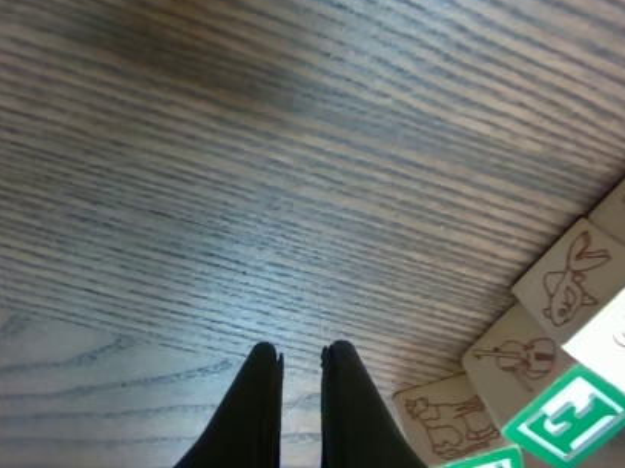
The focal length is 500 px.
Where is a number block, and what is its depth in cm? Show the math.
Position in the image: (561, 411)
Opposite edges: (506, 437), (572, 360)
Size in the image = √((572 − 506)² + (437 − 360)²) = 101 px
Physical size ≈ 2.8 cm
Depth = focal length × physical size / size in the image = 500 × 2.8 / 101 = 13.9 cm
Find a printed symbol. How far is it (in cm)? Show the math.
Position in the image: (567, 293)
Opposite edges: (546, 316), (603, 250)
Size in the image = √((603 − 546)² + (316 − 250)²) = 87 px
Physical size ≈ 2.4 cm
Depth = focal length × physical size / size in the image = 500 × 2.4 / 87 = 13.8 cm
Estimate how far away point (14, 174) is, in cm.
13.2
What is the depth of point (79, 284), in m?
0.145
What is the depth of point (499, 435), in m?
0.144
